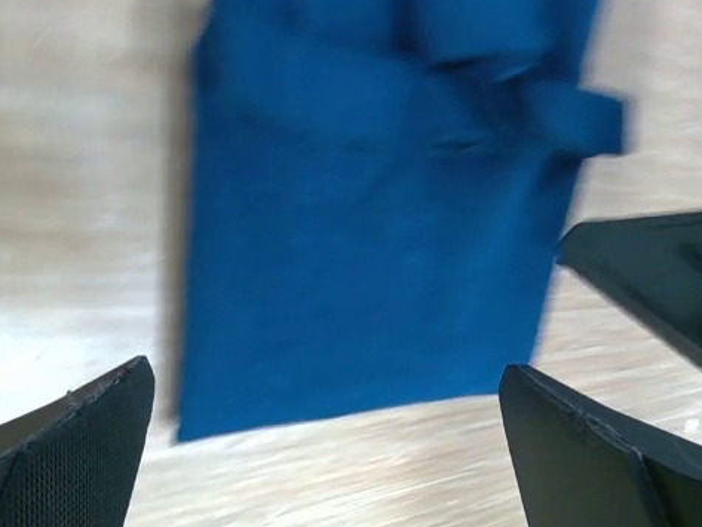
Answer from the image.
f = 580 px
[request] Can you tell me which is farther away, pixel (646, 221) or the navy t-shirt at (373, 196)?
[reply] My answer is the navy t-shirt at (373, 196).
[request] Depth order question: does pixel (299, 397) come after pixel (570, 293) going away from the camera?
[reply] no
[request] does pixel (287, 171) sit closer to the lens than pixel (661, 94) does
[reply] yes
